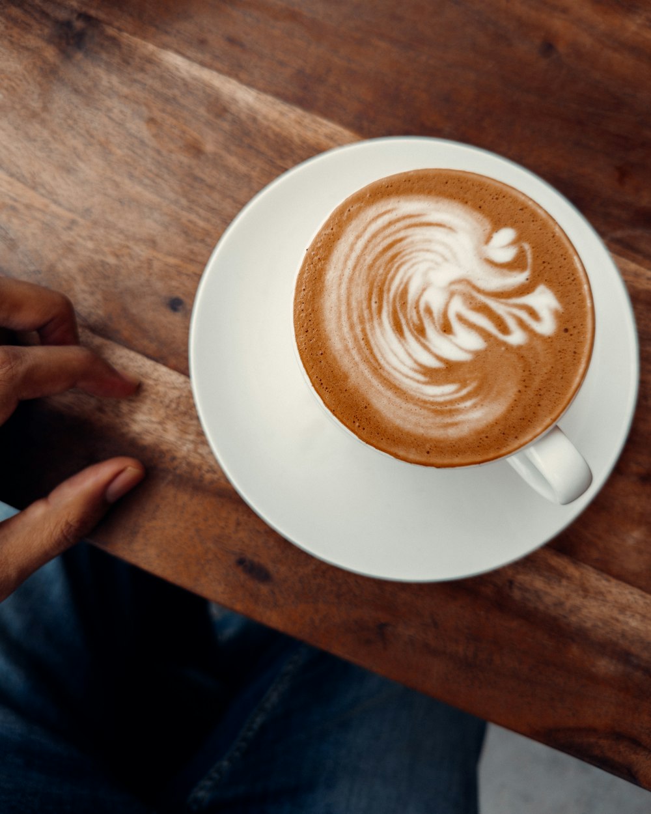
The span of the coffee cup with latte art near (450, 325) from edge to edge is 9.2 centimeters.
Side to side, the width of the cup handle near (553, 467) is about 1.8 centimeters.
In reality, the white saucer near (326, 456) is 15.2 centimeters wide.
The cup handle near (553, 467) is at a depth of 25.4 centimeters.
